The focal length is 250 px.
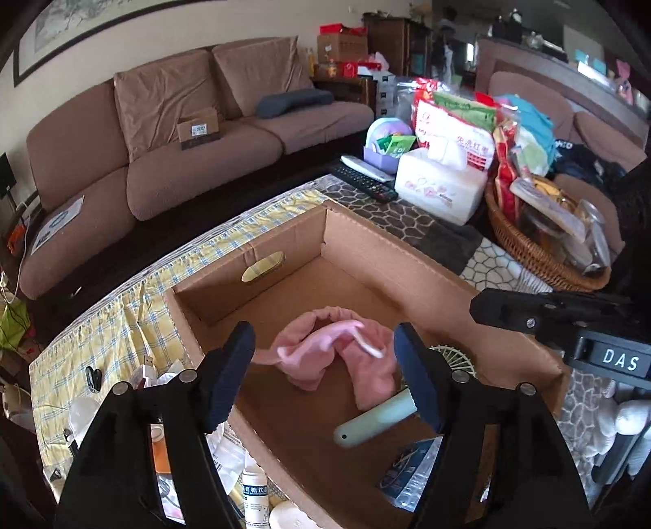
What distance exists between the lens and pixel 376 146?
1.768ft

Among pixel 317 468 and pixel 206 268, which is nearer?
pixel 317 468

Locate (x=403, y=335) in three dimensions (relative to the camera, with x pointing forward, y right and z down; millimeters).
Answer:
(108, 37, 34)

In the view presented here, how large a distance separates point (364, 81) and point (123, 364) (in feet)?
4.948

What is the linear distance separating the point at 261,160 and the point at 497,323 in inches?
37.15

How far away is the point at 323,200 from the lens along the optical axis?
487mm

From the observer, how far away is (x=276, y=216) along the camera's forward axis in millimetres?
458

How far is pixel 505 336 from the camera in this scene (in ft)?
0.621

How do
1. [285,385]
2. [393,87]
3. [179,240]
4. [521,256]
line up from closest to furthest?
[285,385] → [521,256] → [179,240] → [393,87]

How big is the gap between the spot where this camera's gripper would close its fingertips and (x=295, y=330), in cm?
13.9

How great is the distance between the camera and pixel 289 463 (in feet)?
0.439

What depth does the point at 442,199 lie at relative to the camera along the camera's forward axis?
0.414 meters

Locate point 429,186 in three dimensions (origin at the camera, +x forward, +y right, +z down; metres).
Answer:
(0.423, 0.196, -0.140)

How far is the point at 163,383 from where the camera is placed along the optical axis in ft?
0.691

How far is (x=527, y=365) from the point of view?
17.4cm

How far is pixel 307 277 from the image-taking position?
34.9 cm

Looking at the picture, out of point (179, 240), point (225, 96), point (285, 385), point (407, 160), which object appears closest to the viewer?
point (285, 385)

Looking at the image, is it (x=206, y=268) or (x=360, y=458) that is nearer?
(x=360, y=458)

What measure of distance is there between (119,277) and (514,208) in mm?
1175

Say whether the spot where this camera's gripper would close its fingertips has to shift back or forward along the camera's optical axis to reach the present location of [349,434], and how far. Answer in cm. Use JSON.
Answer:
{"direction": "forward", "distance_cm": 3.8}

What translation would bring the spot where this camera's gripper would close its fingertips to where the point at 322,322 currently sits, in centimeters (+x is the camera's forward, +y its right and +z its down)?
(14.7, -0.2, 3.3)

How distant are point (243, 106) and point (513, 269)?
1.407 meters

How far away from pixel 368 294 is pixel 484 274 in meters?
0.201

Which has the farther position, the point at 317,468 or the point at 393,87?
the point at 393,87

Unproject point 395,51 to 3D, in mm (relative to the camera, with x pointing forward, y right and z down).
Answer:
(1547, 627, -1835)

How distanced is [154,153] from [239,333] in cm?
115.2

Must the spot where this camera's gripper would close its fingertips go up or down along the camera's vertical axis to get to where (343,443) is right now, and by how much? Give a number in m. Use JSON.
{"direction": "down", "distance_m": 0.113}
